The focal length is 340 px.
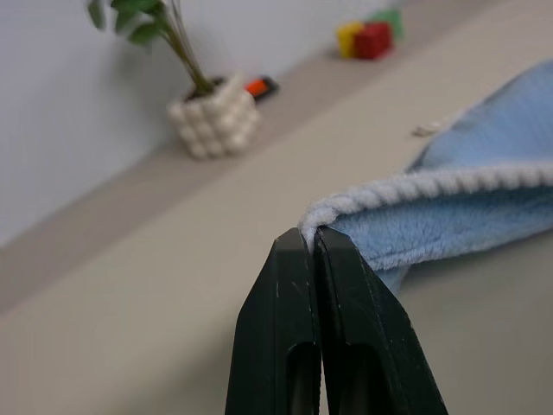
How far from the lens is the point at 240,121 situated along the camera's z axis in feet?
1.453

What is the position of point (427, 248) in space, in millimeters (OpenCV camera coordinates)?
(50, 13, 112)

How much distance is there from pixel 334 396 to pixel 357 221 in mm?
50

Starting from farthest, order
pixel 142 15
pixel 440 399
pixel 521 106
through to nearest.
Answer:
1. pixel 142 15
2. pixel 521 106
3. pixel 440 399

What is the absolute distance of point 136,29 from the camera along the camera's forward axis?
35.5cm

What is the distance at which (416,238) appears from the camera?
0.364ft

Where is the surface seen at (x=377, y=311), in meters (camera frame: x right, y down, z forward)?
(0.019, 0.019, 0.063)

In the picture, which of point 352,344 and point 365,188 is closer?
point 352,344

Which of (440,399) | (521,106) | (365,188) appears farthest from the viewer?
(521,106)

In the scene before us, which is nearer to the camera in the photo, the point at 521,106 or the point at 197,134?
the point at 521,106

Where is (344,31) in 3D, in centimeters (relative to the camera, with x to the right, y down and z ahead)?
(10.2, -26.5, 50.4)

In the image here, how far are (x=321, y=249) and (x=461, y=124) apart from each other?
129mm

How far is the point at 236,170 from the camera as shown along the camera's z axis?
0.416 meters

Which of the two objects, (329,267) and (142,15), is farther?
(142,15)

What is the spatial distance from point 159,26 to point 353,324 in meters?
0.394

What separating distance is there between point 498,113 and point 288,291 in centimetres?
15.2

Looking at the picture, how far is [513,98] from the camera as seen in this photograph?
0.164 meters

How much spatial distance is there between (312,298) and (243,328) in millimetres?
15

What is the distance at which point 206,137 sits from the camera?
445 millimetres

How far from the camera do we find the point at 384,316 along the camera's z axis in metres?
0.063

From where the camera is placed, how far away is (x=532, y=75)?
17.2cm

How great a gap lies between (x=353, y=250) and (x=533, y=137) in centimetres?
12.4

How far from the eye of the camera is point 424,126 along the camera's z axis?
0.322 m
